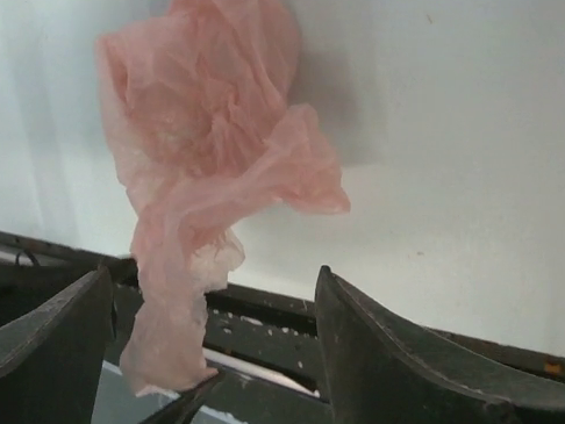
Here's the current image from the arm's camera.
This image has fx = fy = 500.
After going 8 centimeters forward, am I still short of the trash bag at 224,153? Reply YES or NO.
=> YES.
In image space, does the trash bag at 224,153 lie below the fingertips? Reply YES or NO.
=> NO.
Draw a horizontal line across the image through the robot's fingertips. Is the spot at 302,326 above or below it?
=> Below.
